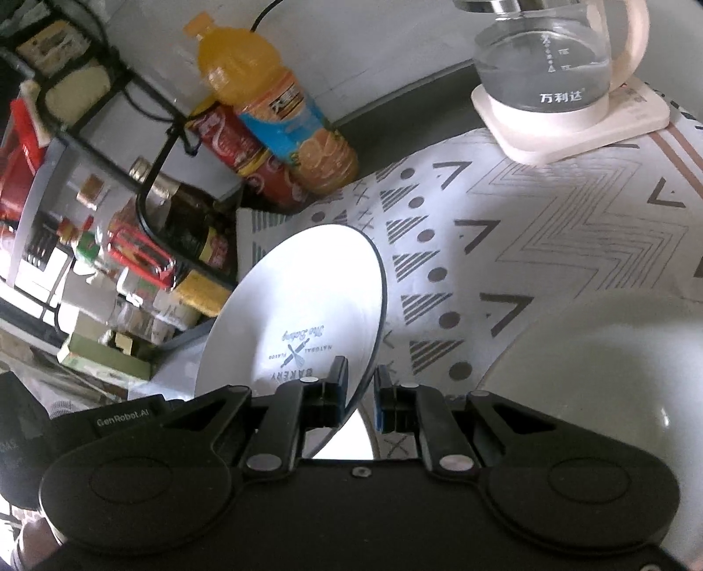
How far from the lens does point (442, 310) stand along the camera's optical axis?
0.277 meters

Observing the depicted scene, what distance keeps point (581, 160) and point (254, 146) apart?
38.5 cm

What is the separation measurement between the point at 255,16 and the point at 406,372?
427mm

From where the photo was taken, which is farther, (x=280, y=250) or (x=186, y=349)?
(x=186, y=349)

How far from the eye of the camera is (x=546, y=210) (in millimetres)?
262

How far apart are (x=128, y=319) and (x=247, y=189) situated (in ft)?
0.915

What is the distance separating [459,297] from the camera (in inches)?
10.76

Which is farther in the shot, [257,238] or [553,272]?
[257,238]

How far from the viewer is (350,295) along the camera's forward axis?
18.7 centimetres

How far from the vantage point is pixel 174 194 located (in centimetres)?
35.8

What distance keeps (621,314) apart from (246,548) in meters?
0.168

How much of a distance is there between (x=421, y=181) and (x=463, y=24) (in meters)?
0.237

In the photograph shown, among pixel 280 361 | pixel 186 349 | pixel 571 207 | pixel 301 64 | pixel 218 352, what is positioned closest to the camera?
pixel 280 361

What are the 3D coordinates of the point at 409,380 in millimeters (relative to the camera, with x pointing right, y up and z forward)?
(40, -76, 262)

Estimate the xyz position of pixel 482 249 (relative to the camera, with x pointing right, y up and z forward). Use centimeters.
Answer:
(11.0, 3.6, 28.1)

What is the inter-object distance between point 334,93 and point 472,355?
1.221 feet

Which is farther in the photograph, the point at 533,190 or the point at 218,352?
the point at 533,190

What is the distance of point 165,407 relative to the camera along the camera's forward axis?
15.9 centimetres

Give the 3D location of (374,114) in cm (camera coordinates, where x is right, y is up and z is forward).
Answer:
(1.9, 24.0, 40.6)

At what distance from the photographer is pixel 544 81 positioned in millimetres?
211

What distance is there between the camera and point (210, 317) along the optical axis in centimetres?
43.2

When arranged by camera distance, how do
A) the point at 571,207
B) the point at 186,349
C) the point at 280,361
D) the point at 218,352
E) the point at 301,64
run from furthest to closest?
the point at 186,349 > the point at 301,64 > the point at 571,207 > the point at 218,352 > the point at 280,361

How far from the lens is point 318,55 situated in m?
0.337
